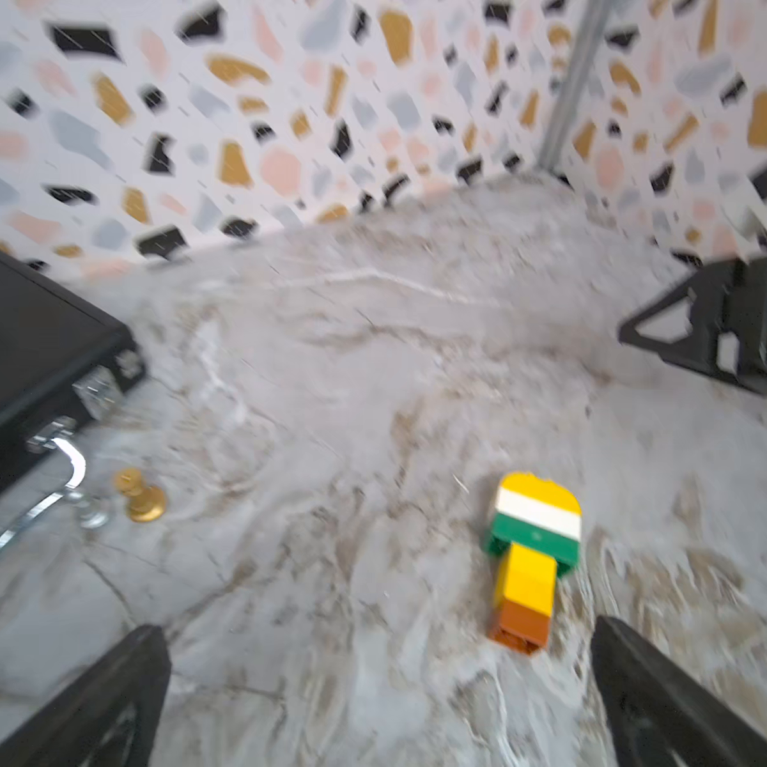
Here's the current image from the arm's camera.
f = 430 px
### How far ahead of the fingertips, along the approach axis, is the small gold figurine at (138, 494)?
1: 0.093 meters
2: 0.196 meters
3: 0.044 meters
2: 0.196 meters

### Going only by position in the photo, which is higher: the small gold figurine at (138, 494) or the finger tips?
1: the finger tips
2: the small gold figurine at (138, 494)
2: the small gold figurine at (138, 494)

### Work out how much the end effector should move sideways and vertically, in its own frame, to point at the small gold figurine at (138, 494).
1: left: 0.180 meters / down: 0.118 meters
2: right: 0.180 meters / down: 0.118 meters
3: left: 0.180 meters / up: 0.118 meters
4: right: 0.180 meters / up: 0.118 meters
1: left: 0.180 meters / down: 0.118 meters

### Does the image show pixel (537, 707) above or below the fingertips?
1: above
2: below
2: below

